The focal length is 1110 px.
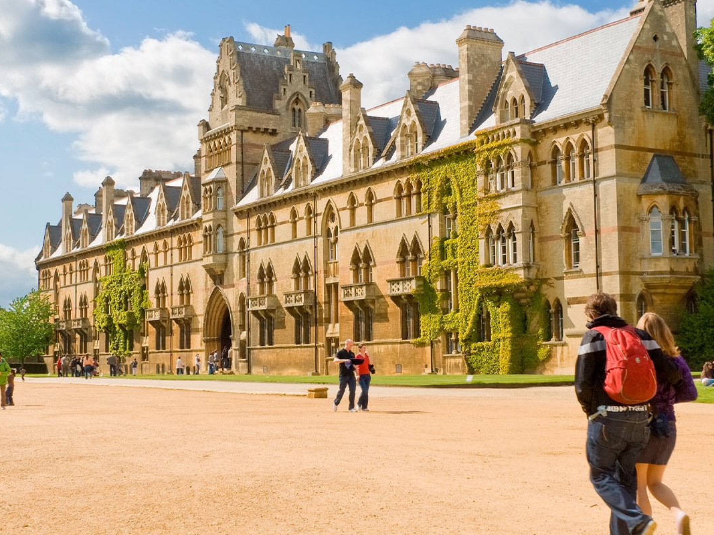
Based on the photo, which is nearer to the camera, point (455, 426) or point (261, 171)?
point (455, 426)

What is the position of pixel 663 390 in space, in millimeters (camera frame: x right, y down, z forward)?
(2517, 1014, 9137)

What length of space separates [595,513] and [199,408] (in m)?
18.5

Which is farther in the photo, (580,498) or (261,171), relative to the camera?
(261,171)

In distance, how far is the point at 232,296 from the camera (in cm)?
6873

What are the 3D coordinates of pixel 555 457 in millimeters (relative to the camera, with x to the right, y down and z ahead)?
(2830, 2711, 15828)

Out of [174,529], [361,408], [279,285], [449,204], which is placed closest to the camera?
[174,529]

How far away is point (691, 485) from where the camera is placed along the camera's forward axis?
42.0 ft

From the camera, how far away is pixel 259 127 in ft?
227

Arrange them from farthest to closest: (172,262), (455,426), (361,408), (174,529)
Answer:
1. (172,262)
2. (361,408)
3. (455,426)
4. (174,529)

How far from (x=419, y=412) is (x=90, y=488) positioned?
13.1m

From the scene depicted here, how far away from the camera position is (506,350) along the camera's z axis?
4629 centimetres

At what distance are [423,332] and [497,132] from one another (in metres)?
10.3

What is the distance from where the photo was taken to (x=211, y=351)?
235 feet

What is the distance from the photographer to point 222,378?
57.4 metres

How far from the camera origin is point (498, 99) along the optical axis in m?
47.3

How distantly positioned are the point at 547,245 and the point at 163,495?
3451cm

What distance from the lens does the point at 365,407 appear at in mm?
26582

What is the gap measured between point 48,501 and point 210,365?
56692 mm

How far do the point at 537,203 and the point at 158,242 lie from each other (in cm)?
3948

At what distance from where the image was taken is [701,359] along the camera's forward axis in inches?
1681

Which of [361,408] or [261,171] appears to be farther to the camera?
[261,171]

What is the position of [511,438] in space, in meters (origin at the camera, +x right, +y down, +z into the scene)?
(2.60, 2.88, 18.68)
